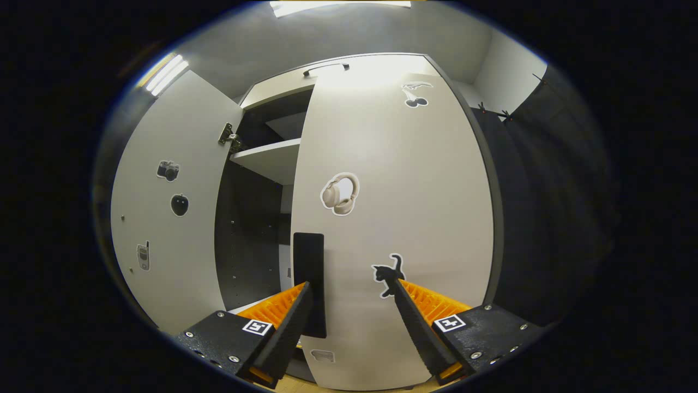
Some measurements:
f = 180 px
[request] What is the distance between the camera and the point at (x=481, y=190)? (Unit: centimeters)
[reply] 16.8
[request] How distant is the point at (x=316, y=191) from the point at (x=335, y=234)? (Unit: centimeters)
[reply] 6.4
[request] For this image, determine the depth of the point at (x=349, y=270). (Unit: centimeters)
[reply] 18.1
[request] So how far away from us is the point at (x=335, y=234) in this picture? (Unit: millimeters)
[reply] 193
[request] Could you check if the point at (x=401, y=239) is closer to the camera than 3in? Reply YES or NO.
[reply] NO.
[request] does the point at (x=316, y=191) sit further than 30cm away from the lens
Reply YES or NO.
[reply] NO.
